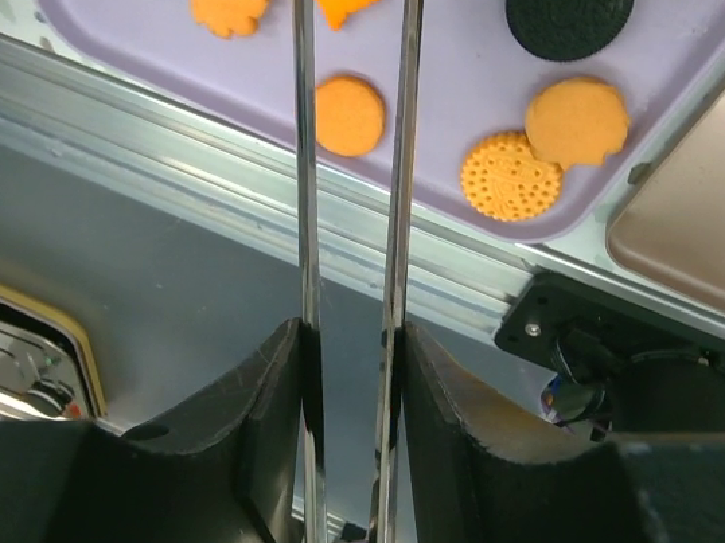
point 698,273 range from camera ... 10.7 inches
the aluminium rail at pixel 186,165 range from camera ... 13.2 inches
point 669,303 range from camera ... 11.5 inches
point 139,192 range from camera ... 14.4 inches
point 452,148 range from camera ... 10.5 inches
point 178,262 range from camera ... 15.9 inches
